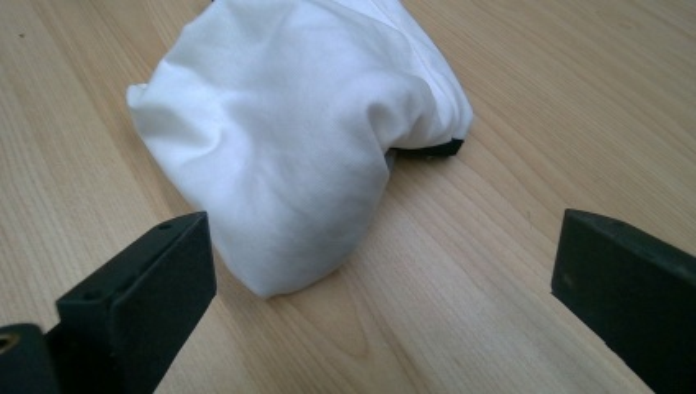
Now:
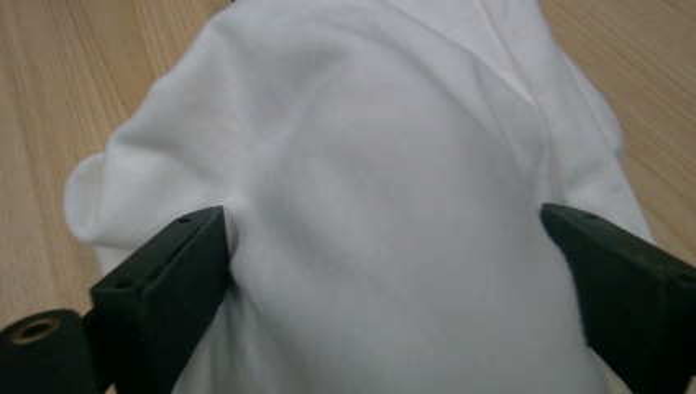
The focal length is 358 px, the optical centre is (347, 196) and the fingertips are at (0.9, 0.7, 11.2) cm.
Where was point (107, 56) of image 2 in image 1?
[131, 38]
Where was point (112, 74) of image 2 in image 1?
[136, 48]
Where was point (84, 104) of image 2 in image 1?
[120, 65]
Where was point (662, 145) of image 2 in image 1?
[481, 80]
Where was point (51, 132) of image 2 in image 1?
[101, 81]
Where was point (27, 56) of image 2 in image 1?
[72, 38]
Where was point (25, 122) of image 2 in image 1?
[81, 76]
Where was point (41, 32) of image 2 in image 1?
[79, 23]
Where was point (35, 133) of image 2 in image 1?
[90, 82]
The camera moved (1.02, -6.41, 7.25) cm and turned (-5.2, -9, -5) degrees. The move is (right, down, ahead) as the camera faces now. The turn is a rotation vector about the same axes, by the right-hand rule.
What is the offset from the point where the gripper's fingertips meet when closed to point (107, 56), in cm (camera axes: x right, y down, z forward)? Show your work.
Same point in image 1: (131, 38)
Lens distortion: small
Without the rotation = (131, 38) rotated by (5.2, 9, 5) degrees = (209, -4)
Disparity in x = 209 - 107 = 102 px
Pixels from centre = 209 - 347 = -138 px
Depth = (focal length * move right - pixels from centre * move ahead) / disparity = (358 * 1.02 - (-138) * 7.25) / 102 = (365.16 - (-1000.5)) / 102 = 1365.66 / 102 = 13.4 cm
Right of the camera = (x - centre x) * depth / focal length = (107 - 347) * 13.4 / 358 = -9.0 cm
Down from the camera = (y - centre y) * depth / focal length = (56 - 196) * 13.4 / 358 = -5.2 cm
Offset = (right, down, depth) - fingertips = (-9.0, -5.2, 13.4) - (0.9, 0.7, 11.2) = (-9.9, -5.9, 2.2) cm
If I closed now, would that point be between the fingertips? no
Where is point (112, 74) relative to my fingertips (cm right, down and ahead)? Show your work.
Same point in image 1: (136, 48)
Lens distortion: small
Without the rotation = (136, 48) rotated by (5.2, 9, 5) degrees = (213, 6)
Disparity in x = 213 - 112 = 101 px
Pixels from centre = 213 - 347 = -134 px
Depth = (focal length * move right - pixels from centre * move ahead) / disparity = (358 * 1.02 - (-134) * 7.25) / 101 = (365.16 - (-971.5)) / 101 = 1336.66 / 101 = 13.2 cm
Right of the camera = (x - centre x) * depth / focal length = (112 - 347) * 13.2 / 358 = -8.7 cm
Down from the camera = (y - centre y) * depth / focal length = (74 - 196) * 13.2 / 358 = -4.5 cm
Offset = (right, down, depth) - fingertips = (-8.7, -4.5, 13.2) - (0.9, 0.7, 11.2) = (-9.6, -5.2, 2.0) cm
If I closed now, would that point be between the fingertips? no
